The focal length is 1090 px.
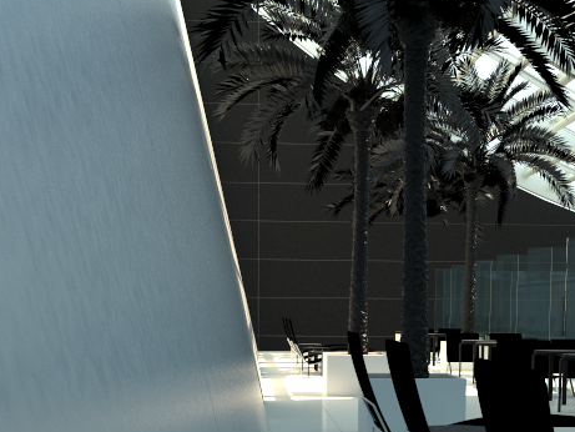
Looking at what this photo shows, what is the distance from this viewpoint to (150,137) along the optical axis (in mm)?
2012

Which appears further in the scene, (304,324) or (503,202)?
(304,324)

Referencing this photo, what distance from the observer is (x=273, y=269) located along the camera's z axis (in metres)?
36.0

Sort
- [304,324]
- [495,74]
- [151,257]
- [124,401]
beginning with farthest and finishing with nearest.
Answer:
1. [304,324]
2. [495,74]
3. [151,257]
4. [124,401]

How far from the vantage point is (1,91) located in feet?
2.11

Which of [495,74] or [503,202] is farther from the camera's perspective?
[503,202]

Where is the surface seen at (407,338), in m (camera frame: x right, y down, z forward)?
(1.25, 1.27, 11.35)

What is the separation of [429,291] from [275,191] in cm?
602

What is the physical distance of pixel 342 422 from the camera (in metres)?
12.7

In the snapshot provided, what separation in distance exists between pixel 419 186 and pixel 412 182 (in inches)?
3.5

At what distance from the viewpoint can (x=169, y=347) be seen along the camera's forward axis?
1345 mm

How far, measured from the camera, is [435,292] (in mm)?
33641

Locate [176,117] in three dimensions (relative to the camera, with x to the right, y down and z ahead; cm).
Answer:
(-38, -32, 389)

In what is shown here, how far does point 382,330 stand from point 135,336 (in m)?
35.3

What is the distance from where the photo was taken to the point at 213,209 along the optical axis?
26.2 ft

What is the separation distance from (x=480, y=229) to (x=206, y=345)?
105ft

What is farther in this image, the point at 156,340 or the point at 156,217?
the point at 156,217

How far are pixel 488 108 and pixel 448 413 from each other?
8.33 meters

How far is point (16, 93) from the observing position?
0.69 meters

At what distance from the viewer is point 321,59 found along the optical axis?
13329 mm

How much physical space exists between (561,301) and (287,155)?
16.2m

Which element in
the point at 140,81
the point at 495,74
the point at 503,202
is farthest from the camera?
the point at 503,202

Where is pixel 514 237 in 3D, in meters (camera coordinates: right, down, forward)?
(7.52, 0.72, 36.38)
